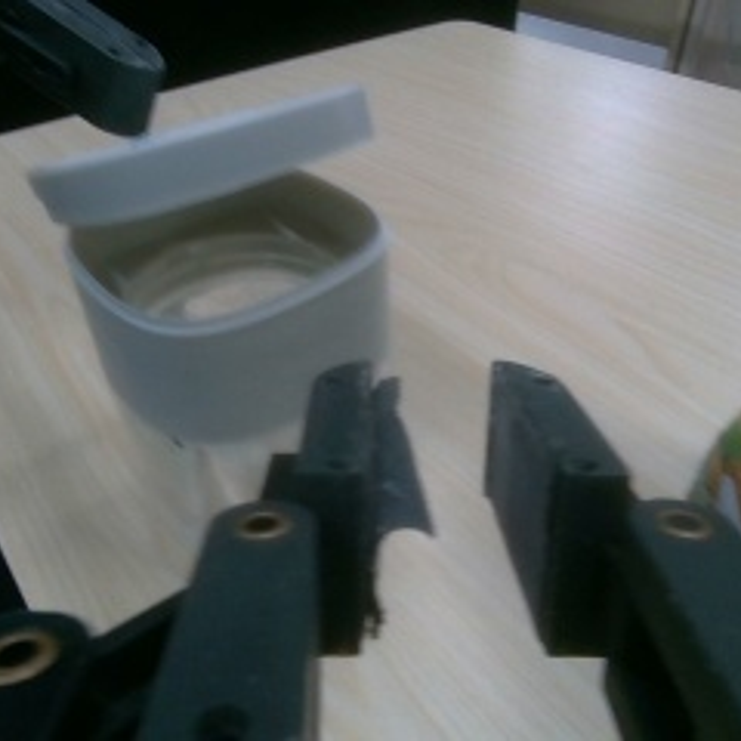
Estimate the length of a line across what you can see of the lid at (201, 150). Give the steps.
True size ≈ 2.2 cm
Edges: (194, 124), (214, 195)
Size in the image = √((214 - 194)² + (195 - 124)²) = 74 px
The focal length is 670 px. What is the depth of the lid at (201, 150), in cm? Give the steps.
Depth = focal length × true size / size in the image = 670 × 2.2 / 74 = 19.9 cm
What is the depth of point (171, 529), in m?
0.229
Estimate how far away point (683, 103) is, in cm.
51.5
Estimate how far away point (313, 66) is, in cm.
59.5
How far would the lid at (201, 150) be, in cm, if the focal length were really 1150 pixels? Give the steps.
Depth = focal length × true size / size in the image = 1150 × 2.2 / 74 = 34.2 cm
